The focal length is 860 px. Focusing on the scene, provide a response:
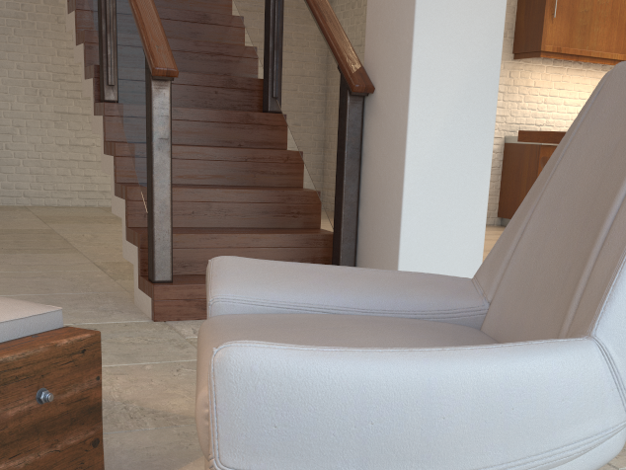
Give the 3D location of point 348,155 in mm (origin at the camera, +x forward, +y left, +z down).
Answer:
(4110, -165, -360)

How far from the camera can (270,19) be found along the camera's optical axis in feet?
16.3

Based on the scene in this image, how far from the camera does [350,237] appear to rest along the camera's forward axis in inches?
164

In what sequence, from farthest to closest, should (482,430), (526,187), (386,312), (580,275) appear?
(526,187) > (386,312) > (580,275) > (482,430)

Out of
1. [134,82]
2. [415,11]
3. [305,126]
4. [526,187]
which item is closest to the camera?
[415,11]

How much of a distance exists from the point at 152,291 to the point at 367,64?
1.42 m

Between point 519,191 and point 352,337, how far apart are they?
24.5ft

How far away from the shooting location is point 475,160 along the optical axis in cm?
392

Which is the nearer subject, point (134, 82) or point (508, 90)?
point (134, 82)

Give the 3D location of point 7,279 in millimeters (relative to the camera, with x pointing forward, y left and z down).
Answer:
(4642, 1605, 244)

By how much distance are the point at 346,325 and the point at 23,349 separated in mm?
675

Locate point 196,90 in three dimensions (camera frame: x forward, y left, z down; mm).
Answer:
(5021, 637, -782)

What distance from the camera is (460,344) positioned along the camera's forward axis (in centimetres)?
173

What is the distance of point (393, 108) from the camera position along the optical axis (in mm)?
3877

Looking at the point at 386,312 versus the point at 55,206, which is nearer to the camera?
the point at 386,312

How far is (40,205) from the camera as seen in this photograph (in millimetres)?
8863

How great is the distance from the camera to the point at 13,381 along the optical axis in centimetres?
176

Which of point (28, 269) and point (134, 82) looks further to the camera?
point (28, 269)

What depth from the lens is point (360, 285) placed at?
203 centimetres

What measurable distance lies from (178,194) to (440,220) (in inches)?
50.4

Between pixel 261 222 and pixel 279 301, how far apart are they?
2476mm

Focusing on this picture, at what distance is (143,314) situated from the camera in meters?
3.92

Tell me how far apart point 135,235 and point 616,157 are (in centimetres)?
276
